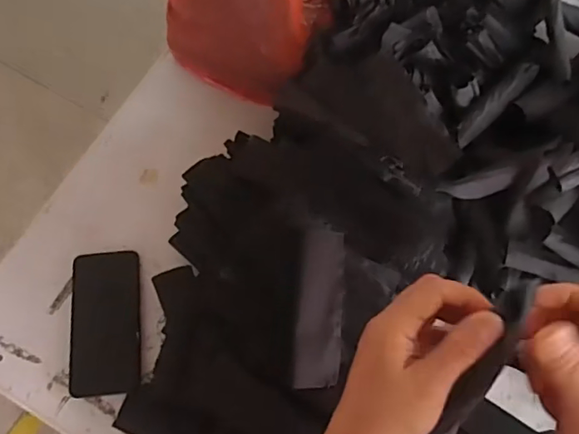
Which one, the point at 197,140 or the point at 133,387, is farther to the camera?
the point at 197,140

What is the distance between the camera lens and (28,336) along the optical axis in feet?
2.076

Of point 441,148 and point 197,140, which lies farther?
point 197,140

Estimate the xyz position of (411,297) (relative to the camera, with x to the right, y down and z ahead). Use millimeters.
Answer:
(78, 51, 341)

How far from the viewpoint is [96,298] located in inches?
25.10

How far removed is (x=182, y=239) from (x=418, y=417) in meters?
0.389

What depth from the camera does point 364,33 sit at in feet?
2.067

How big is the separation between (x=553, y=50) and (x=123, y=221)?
569mm

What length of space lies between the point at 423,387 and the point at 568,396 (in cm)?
7.7

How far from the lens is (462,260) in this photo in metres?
0.656

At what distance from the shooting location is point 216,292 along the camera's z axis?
0.572 m

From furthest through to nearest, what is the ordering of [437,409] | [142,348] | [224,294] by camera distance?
[142,348] → [224,294] → [437,409]

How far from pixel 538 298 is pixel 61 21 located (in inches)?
99.74

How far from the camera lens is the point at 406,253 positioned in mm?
593

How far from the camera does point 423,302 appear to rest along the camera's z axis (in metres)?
0.337

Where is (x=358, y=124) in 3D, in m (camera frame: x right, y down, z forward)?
(0.074, -0.100, 0.580)

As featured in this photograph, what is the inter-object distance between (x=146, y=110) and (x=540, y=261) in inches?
20.14

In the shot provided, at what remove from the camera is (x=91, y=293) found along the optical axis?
0.639m

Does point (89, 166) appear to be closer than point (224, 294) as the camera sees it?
No

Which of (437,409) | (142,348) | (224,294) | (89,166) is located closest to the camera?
(437,409)

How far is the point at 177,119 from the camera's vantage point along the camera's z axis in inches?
27.80

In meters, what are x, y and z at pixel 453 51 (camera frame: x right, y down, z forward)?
(0.199, -0.201, 0.648)

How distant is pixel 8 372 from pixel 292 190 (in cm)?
38.7
